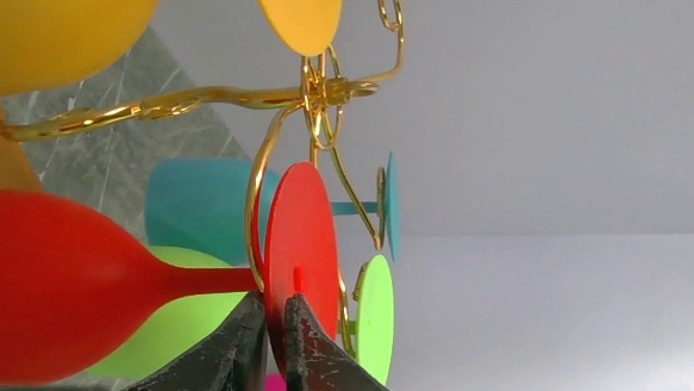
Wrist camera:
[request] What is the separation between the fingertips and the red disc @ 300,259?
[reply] 1.6 cm.
